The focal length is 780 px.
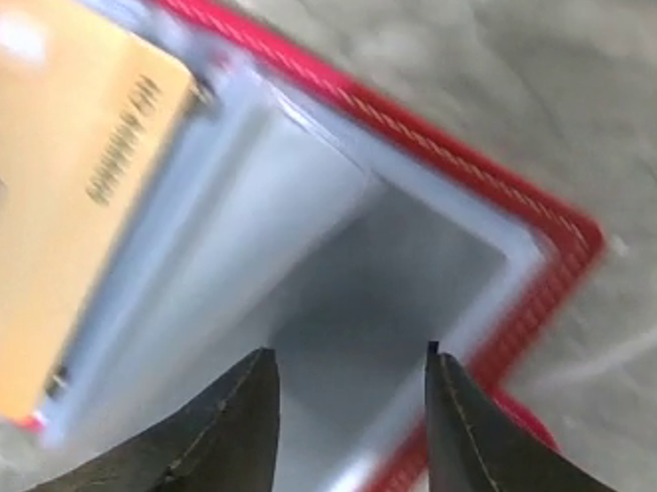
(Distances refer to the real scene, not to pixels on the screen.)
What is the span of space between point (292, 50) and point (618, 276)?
0.077 metres

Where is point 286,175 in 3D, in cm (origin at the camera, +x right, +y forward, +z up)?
(-0.8, 14.6, 1.3)

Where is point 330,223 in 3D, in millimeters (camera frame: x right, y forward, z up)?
(1, 150, 4)

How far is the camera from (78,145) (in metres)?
0.136

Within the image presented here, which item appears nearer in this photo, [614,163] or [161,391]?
[614,163]

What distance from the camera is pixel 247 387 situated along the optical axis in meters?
0.123

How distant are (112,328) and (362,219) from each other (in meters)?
0.056

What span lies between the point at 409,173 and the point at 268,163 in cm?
2.6

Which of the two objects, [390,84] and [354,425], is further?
[354,425]

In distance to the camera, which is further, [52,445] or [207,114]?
[52,445]

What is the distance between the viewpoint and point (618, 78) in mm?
134

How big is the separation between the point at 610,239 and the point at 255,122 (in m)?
0.071

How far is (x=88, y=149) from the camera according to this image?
136 mm

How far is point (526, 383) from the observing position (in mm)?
165

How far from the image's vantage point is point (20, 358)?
158mm

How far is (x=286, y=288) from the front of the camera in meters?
0.157

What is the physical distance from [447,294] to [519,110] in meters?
0.040

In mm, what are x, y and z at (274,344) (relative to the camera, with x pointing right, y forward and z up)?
(-11, 164, -21)

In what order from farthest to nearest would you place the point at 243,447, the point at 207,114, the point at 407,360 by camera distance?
1. the point at 407,360
2. the point at 207,114
3. the point at 243,447

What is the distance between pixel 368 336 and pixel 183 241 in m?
0.042

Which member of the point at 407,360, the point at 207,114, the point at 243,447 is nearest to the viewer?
the point at 243,447

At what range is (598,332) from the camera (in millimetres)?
158

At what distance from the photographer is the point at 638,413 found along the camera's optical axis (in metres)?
0.167
